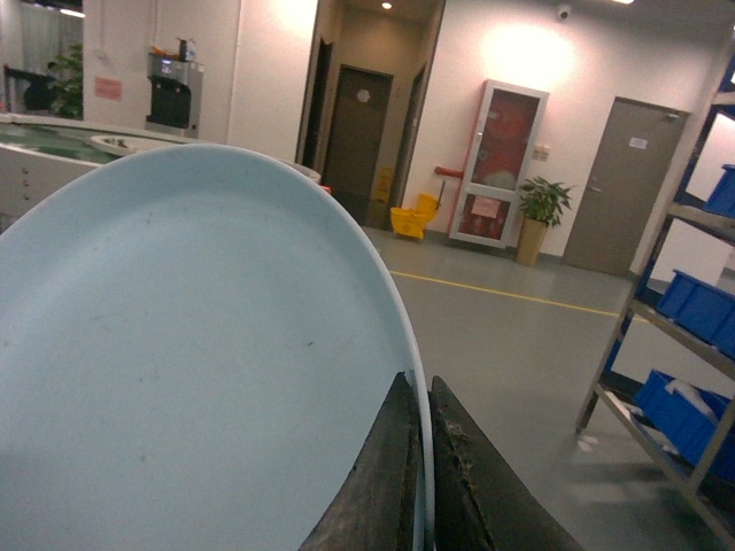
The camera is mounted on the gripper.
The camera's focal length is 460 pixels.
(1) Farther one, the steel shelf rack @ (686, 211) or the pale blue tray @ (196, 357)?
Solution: The steel shelf rack
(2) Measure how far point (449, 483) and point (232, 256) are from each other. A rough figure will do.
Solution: Around 4 inches
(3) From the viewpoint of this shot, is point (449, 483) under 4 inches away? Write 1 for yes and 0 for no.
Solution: 1
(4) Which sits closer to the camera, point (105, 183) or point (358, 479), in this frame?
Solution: Point (358, 479)
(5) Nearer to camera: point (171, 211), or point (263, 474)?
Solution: Point (263, 474)
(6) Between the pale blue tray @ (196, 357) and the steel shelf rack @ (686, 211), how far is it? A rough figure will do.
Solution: Around 80 inches
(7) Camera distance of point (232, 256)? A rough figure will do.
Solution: Around 5 inches
